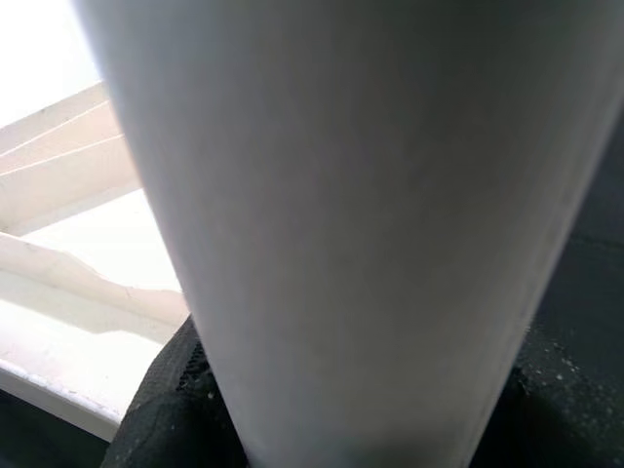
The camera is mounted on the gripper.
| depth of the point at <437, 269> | 49 millimeters. |
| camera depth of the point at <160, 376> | 63 millimeters. |
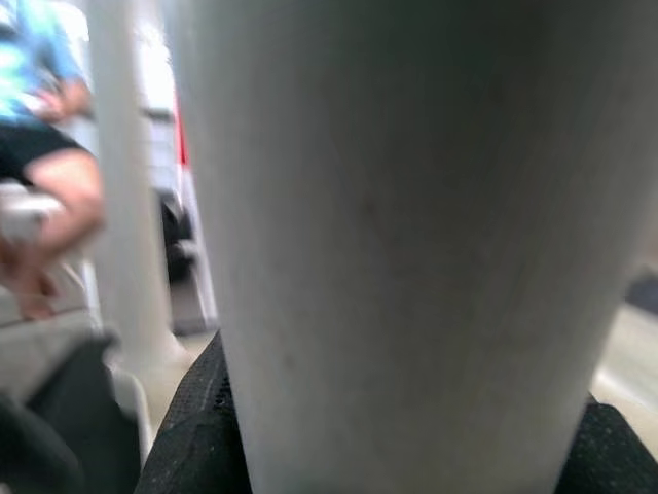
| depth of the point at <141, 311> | 325 millimeters. |
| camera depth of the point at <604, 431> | 63 millimeters. |
